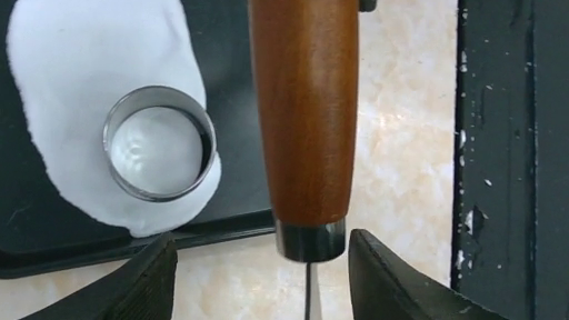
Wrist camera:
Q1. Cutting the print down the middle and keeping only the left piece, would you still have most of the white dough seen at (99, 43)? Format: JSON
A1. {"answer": "yes"}

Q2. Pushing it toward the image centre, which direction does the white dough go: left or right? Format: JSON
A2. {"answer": "right"}

